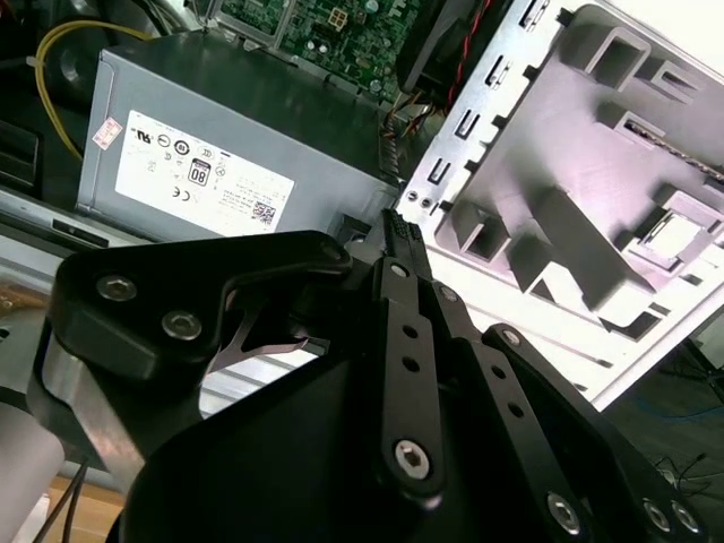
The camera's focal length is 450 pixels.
Estimate how far the spot at pixel column 707, row 310 lies from the spot at pixel column 77, row 278 in the physical scene.
a. 20.9 inches
b. 40.3 inches

a

What's the camera depth reading for the spot at pixel column 375, row 62?
a. 12.2 inches
b. 20.1 inches

a

depth from camera for the spot at pixel column 567, row 167
a. 27.6 inches
b. 14.0 inches

b

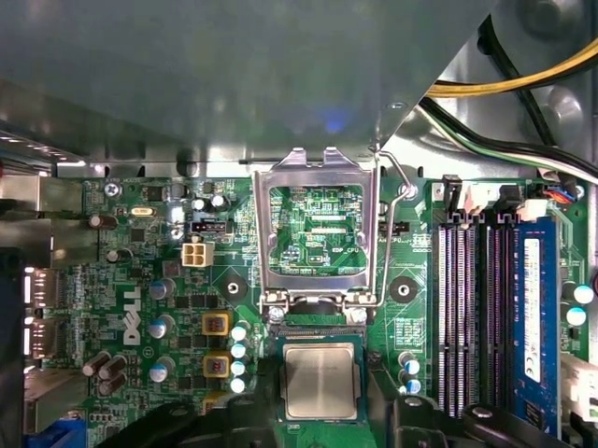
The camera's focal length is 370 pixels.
Estimate how far the spot at pixel column 220, row 129 lies from the spot at pixel column 526, row 72 in the physical scene.
a. 11.2 inches
b. 41.5 inches
c. 21.6 inches
d. 5.8 inches

d

What's the camera depth reading for the spot at pixel column 220, row 129?
a. 4.7 inches
b. 10.4 inches

a

depth from camera for the spot at pixel column 526, row 72
a. 6.8 inches
b. 14.2 inches
c. 9.8 inches

a

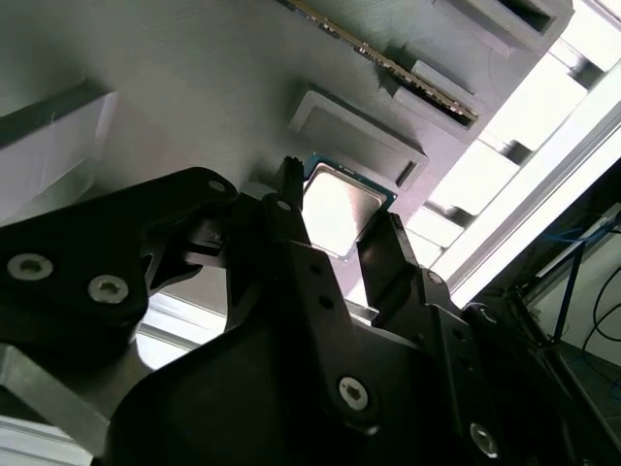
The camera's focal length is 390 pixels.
Estimate how far the spot at pixel column 150, row 146 lies from the spot at pixel column 614, row 333 in the physical scene.
a. 92.0 inches
b. 61.8 inches
c. 27.9 inches
d. 41.5 inches

b

What's the camera depth reading for the spot at pixel column 614, row 333?
a. 49.2 inches
b. 102.6 inches
c. 23.6 inches
d. 11.3 inches

a

depth from camera for the spot at pixel column 542, row 74
a. 2.8 inches
b. 9.2 inches
c. 6.2 inches
d. 4.2 inches

c

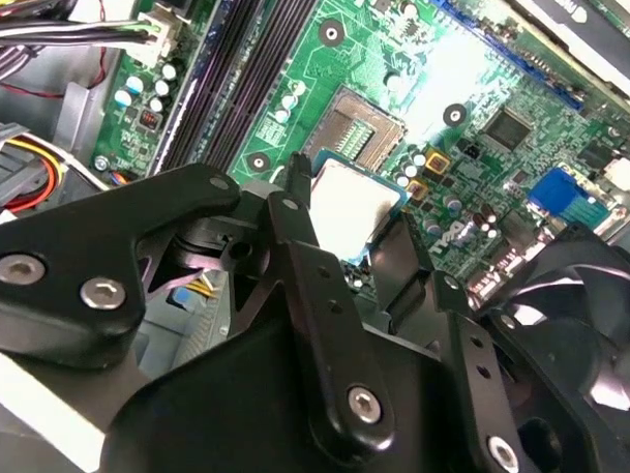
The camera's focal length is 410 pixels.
Estimate how far the spot at pixel column 624, row 4 lies from the spot at pixel column 383, row 361 in the physical scene.
a. 8.0 inches
b. 32.7 inches
c. 3.9 inches
d. 16.2 inches

a

What's the camera depth reading for the spot at pixel column 624, row 4?
a. 33.4 inches
b. 15.3 inches
c. 7.0 inches
d. 72.9 inches

c

depth from camera for the spot at pixel column 213, row 92
a. 7.8 inches
b. 35.6 inches
c. 3.6 inches
d. 16.6 inches

a

